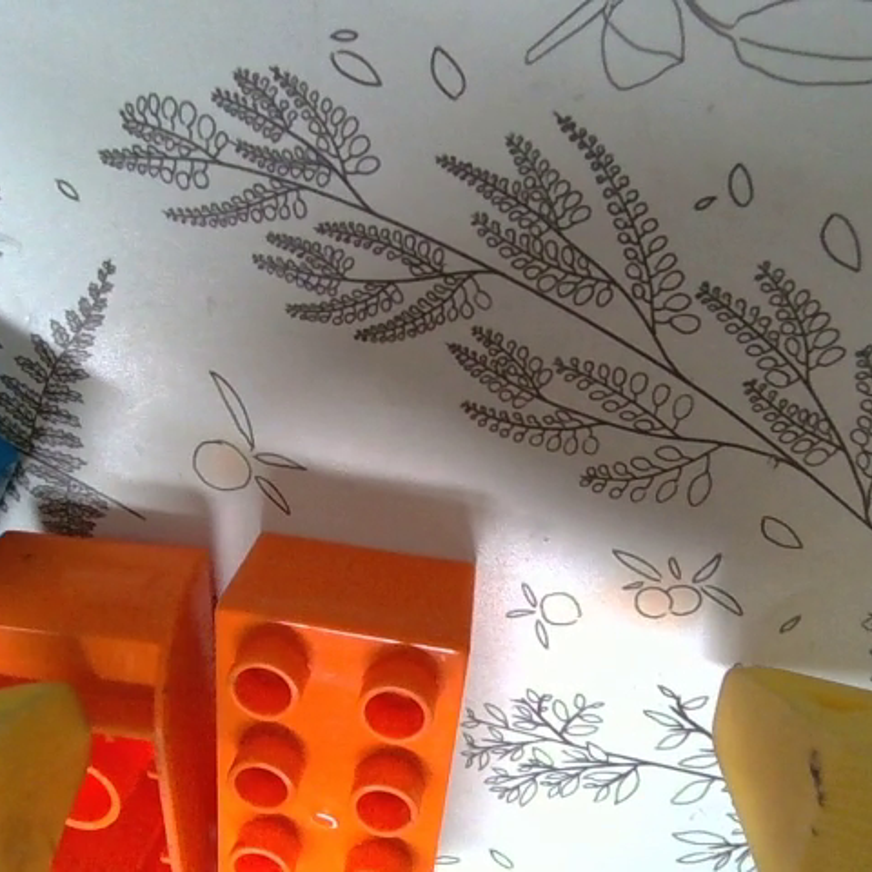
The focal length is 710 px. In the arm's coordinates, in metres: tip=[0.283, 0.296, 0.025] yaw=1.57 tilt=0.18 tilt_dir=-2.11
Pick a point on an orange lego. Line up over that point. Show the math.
Orange lego: at (340, 636)
Going straight down, the gripper lands at: (397, 705)
Offset right in the image ≈ -0.006 m
Offset up in the image ≈ 0.012 m
Image right, in the arm's axes = (cos(yaw), sin(yaw)) = (cos(1.57), sin(1.57)) = (0.001, 1.000)
Image up, in the arm's axes = (-sin(yaw), cos(yaw)) = (-1.000, 0.001)
Move = offset right × image right + offset up × image up = -0.006 × (0.001, 1.000) + 0.012 × (-1.000, 0.001) = (-0.012, -0.006) m
New position = tip + move = (0.283, 0.296) + (-0.012, -0.006) = (0.271, 0.290) m
Length of the move = √((-0.012)² + (-0.006)²) = 0.013 m
Lined up already (within 0.02 m)? 0.013 < 0.02, so yes
